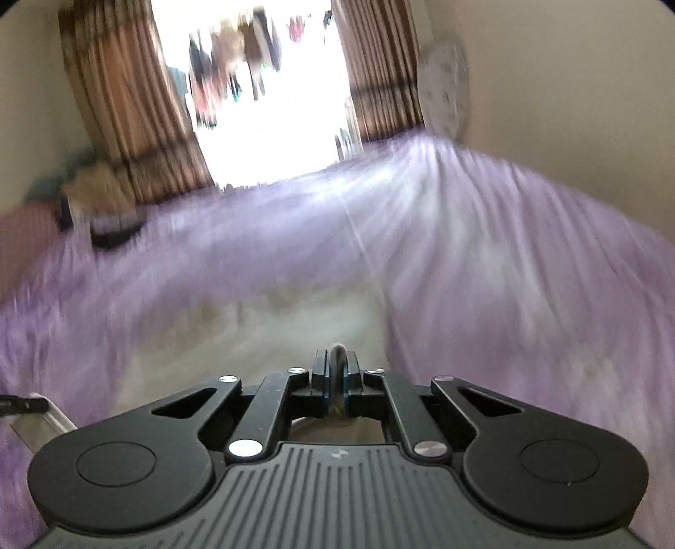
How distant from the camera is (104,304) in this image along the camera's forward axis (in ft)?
2.390

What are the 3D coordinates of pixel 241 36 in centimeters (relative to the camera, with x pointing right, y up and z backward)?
(-76.1, 189.4, -174.9)

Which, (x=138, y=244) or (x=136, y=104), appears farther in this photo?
(x=136, y=104)

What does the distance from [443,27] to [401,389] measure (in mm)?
2229

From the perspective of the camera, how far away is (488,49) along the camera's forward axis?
3.976 feet

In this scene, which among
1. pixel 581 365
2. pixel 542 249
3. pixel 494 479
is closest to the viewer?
pixel 494 479

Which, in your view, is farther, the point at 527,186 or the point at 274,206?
the point at 274,206

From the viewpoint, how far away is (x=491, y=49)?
1191 mm

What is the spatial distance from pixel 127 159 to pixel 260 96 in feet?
3.867

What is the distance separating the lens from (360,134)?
194.7cm

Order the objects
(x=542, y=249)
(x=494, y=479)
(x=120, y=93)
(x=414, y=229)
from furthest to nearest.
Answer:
(x=120, y=93), (x=414, y=229), (x=542, y=249), (x=494, y=479)

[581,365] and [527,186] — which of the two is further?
[527,186]

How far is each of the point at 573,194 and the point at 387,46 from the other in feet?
5.690

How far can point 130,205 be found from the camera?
1.598 meters

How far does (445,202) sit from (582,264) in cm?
38.9

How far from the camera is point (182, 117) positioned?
152.9 cm

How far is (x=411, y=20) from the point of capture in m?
1.511

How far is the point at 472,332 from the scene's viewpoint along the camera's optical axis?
367 mm

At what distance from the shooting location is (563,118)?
38.86 inches

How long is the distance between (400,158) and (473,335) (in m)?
0.985

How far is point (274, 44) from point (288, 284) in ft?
7.418

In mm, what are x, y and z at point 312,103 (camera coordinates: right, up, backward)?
(-225, 1458, -2231)

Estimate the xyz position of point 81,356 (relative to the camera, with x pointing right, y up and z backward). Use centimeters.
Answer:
(-64.4, -18.3, -56.0)
